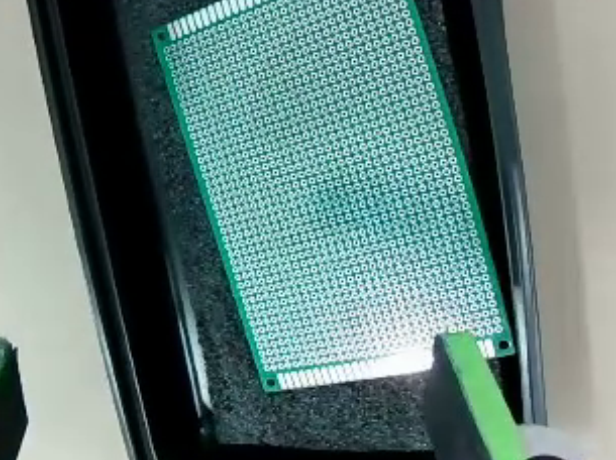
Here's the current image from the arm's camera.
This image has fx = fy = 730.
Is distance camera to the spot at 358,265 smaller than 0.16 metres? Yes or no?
No.
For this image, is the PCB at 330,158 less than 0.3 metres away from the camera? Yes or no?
Yes.
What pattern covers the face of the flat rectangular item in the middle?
A grid of small ringed holes
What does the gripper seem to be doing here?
Picking up or placing a circuit board
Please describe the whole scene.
A green perforated circuit board lies at a slight angle on dark, speckled padding inside a black tray. The tray rests on a pale surface. A gripper finger with a bright green strip reaches in over the board's edge at the lower right, and part of another dark finger shows at the left edge.
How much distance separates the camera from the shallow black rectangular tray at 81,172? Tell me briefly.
Somewhere near 0.22 metres.
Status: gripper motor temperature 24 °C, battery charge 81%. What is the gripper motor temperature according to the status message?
The gripper motor temperature is 24 °C.
